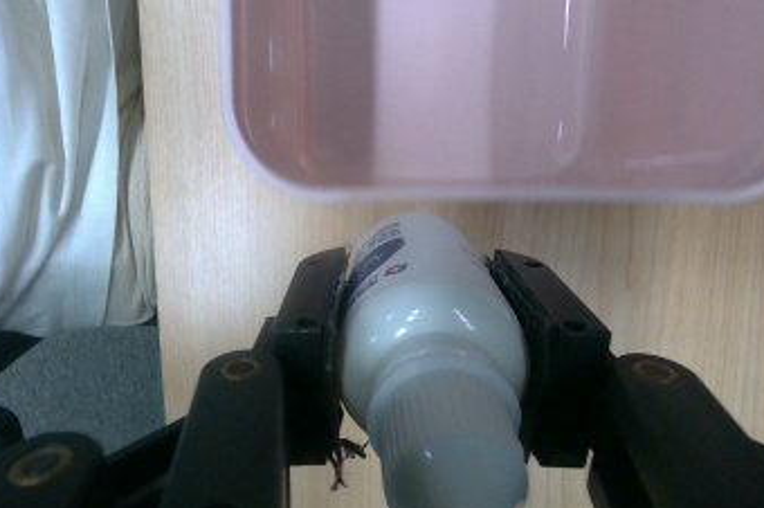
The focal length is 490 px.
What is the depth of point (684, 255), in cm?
26.5
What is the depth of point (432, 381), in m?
0.068
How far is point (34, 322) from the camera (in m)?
0.327
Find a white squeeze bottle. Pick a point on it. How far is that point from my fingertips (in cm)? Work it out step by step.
Where the fingertips would meet: pixel (408, 297), depth ≈ 11.2 cm
White squeeze bottle: pixel (432, 358), depth ≈ 7.1 cm
Ahead = object depth − fingertip depth = 7.1 − 11.2 = -4.1 cm
Right of the fingertips ≈ 0.0 cm
Down from the fingertips ≈ 0.6 cm
Straight-line distance = √(ahead² + right² + down²) = √((-4.1)² + 0.0² + 0.6²) = 4.1 cm
